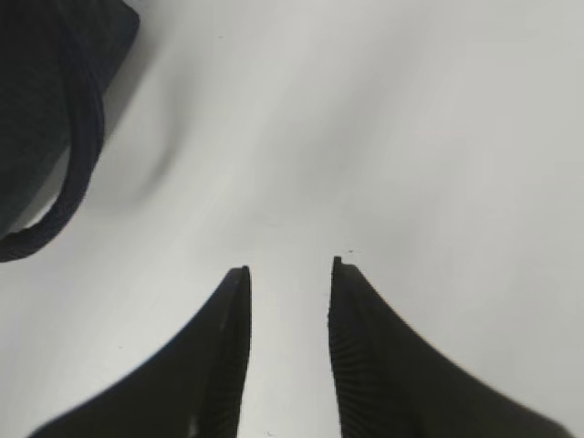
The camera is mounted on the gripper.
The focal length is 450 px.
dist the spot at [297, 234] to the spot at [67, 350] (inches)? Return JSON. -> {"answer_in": 6.7}
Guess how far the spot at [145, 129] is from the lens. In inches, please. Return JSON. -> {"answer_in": 12.7}
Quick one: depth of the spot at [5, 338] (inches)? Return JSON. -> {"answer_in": 11.6}
